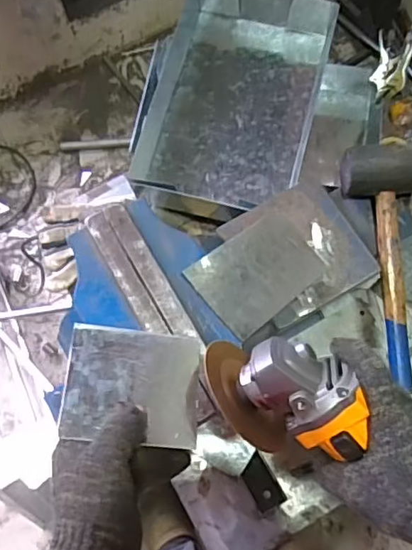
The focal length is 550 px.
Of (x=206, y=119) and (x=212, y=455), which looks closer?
(x=212, y=455)

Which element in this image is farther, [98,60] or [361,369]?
[98,60]

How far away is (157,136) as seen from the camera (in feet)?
2.759

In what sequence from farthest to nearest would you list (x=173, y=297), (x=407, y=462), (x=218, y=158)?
(x=218, y=158)
(x=173, y=297)
(x=407, y=462)

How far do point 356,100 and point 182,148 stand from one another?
32.8cm

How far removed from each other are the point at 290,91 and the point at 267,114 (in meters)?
0.056

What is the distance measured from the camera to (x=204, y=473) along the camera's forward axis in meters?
0.762

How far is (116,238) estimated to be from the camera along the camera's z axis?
1.954ft

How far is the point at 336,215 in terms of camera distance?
68.8 centimetres

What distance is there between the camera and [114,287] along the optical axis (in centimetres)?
58.8

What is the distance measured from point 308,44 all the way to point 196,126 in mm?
246

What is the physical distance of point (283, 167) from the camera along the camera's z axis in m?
0.832

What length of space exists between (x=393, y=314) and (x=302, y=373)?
29.2cm

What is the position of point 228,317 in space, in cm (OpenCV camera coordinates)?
(2.4, 4.5, 57.6)

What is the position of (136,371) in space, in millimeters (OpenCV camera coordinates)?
(-59, 82, 463)

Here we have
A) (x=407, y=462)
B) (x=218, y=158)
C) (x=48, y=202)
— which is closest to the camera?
(x=407, y=462)

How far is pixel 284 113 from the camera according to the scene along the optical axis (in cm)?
85.9

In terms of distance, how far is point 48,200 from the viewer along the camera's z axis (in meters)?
1.474

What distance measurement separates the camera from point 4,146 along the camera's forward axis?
1.520 metres

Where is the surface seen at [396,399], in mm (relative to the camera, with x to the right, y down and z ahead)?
(146, 95, 414)

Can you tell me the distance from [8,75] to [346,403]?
137.9cm

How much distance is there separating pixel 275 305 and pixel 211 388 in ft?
0.707
